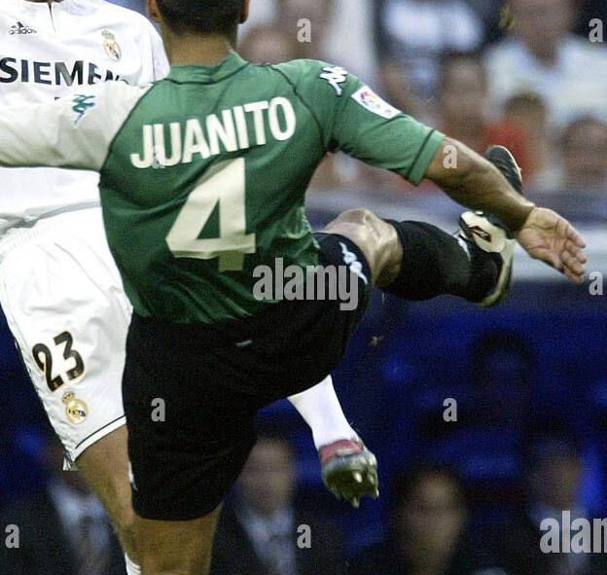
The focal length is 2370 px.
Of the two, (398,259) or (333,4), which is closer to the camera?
(398,259)

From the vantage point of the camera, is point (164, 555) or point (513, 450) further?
point (513, 450)

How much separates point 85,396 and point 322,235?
2.93 ft

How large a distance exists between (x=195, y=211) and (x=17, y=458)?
13.0 feet

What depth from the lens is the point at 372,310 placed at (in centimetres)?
1023

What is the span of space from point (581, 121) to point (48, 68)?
4.13 m

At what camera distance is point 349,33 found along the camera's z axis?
36.1 ft

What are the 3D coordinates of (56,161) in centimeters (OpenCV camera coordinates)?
(-68, -35, 657)

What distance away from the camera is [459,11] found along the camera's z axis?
1125 centimetres

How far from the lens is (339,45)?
10959 mm

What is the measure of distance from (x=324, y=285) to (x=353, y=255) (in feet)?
0.54

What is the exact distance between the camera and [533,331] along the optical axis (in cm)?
1074

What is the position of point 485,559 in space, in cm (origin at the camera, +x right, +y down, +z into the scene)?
(78, 116, 1011)

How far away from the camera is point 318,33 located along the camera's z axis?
10.9 m

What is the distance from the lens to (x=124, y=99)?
6.59 meters

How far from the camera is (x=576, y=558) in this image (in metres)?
10.1

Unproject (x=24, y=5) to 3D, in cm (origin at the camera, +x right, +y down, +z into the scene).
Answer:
(-88, -89, 748)

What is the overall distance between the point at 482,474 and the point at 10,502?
2081mm

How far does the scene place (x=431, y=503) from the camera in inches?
401

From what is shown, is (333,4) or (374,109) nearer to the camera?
(374,109)

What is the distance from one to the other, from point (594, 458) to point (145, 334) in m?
4.39
